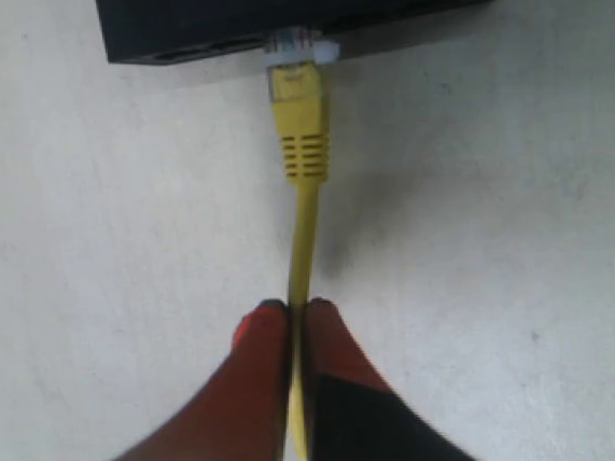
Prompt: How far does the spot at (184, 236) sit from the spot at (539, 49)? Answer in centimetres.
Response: 10.4 cm

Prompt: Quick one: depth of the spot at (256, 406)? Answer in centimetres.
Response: 7.6 cm

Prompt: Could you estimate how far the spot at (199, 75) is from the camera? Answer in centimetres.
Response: 14.0 cm

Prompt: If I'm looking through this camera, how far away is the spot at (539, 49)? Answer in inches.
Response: 4.5 in

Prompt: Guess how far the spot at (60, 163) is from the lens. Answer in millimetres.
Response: 162 mm

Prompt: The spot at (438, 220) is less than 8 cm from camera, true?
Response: No

